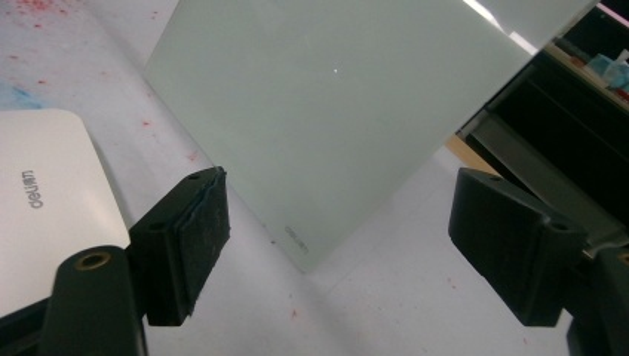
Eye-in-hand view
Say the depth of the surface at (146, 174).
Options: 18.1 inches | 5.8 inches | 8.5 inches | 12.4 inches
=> 8.5 inches
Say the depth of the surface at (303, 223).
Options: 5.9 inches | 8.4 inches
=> 8.4 inches
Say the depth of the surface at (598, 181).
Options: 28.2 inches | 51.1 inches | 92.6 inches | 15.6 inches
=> 51.1 inches
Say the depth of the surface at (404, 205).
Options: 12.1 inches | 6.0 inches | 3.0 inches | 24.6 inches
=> 12.1 inches
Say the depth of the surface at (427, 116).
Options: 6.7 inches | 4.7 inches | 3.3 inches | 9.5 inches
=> 6.7 inches
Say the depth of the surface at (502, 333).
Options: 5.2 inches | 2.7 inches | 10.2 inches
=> 10.2 inches
